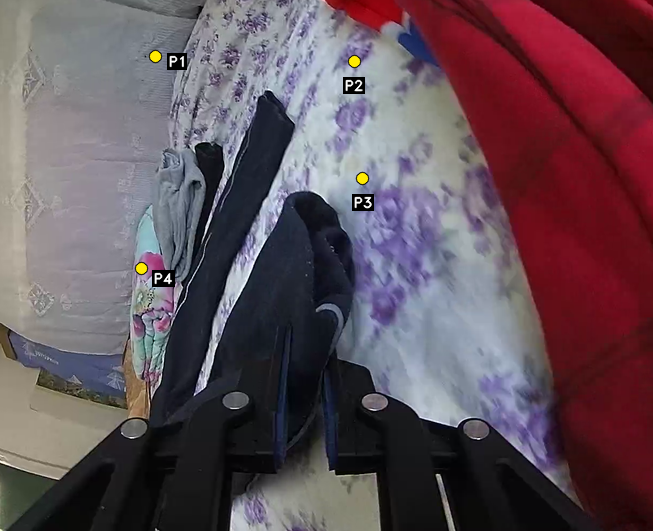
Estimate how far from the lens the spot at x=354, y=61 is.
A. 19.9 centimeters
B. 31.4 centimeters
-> A. 19.9 centimeters
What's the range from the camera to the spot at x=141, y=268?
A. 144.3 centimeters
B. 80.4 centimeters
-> B. 80.4 centimeters
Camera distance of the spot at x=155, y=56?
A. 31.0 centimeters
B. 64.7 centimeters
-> B. 64.7 centimeters
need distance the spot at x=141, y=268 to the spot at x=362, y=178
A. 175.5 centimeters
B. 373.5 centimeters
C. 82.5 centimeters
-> C. 82.5 centimeters
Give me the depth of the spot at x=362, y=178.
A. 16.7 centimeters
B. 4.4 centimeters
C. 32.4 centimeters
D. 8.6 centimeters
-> A. 16.7 centimeters
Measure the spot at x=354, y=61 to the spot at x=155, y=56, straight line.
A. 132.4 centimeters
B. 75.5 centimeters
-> B. 75.5 centimeters
